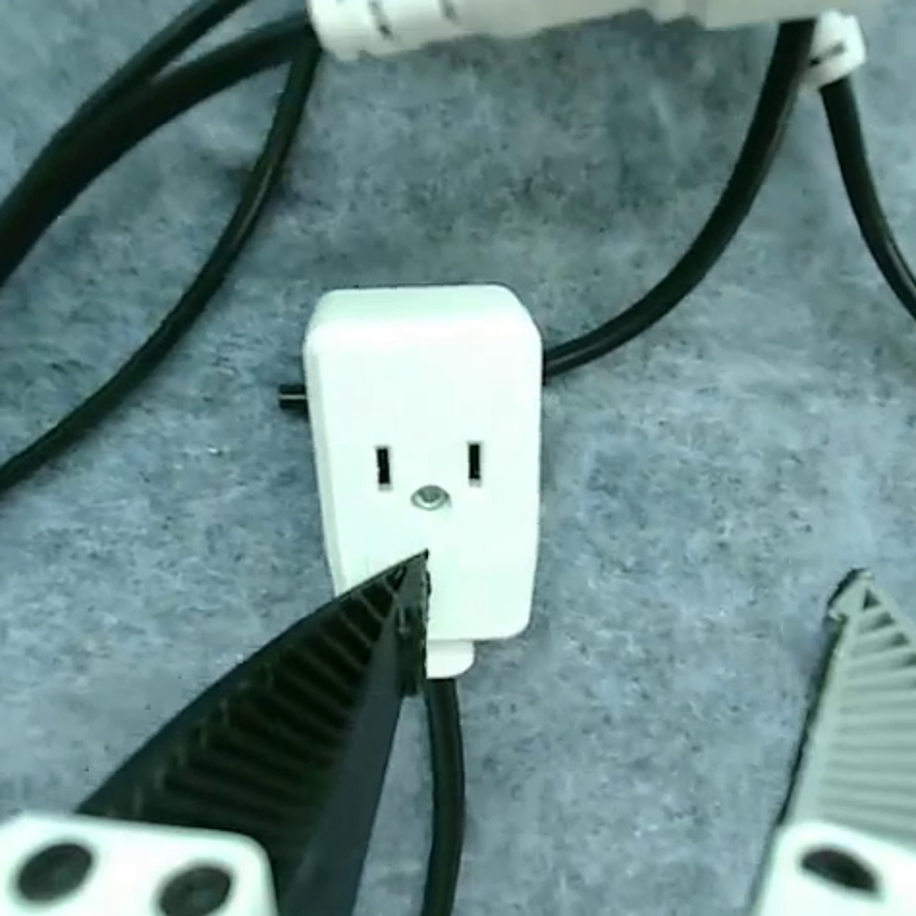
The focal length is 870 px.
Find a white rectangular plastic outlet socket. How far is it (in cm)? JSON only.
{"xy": [425, 454], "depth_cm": 11.6}
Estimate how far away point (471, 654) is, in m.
0.134
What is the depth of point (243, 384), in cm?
12.9
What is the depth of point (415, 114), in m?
0.123
